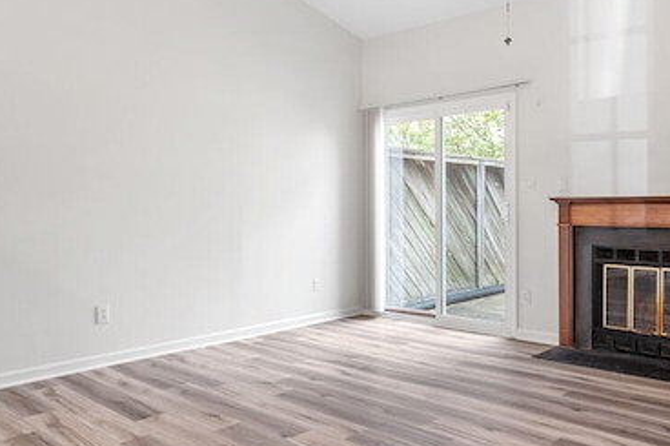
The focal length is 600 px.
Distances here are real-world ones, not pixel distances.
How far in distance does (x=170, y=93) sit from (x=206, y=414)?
2.63 metres

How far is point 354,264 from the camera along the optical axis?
6451mm

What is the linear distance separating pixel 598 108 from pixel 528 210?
3.34 ft

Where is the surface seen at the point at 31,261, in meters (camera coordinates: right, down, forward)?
(-2.02, 0.25, 4.33)

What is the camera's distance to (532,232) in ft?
16.4

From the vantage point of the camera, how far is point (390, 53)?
6.15 metres

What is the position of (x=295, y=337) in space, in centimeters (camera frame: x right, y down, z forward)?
(-33, 101, 544)

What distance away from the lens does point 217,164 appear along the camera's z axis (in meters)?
5.28

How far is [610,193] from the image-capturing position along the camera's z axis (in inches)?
176

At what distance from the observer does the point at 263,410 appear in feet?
11.6

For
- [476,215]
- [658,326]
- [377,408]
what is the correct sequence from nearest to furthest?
[377,408]
[658,326]
[476,215]

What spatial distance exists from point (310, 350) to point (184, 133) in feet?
6.68

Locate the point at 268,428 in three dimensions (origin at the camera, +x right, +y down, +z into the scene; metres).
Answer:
(-0.33, 1.07, 3.25)

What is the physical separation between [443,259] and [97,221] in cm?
306

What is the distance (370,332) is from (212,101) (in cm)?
249

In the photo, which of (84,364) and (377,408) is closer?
(377,408)

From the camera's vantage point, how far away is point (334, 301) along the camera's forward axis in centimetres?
628

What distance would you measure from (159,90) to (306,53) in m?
1.62

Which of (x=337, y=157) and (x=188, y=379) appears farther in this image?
(x=337, y=157)

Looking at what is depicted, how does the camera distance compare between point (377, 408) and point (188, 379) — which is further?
point (188, 379)

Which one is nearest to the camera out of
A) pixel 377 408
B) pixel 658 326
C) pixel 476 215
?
pixel 377 408

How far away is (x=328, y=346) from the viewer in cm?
506

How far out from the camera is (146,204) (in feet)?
16.0
